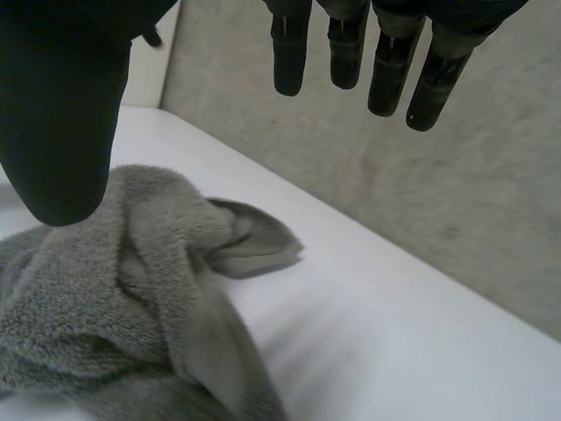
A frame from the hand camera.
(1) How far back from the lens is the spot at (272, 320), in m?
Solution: Depth: 0.396 m.
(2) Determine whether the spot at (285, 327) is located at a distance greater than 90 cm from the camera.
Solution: no
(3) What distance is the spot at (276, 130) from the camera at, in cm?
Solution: 76.0 cm or so.
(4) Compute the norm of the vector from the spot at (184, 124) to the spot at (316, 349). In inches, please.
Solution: They're about 26.9 in apart.
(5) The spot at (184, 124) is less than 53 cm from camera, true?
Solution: no
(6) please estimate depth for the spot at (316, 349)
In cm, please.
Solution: Looks like 38.1 cm.
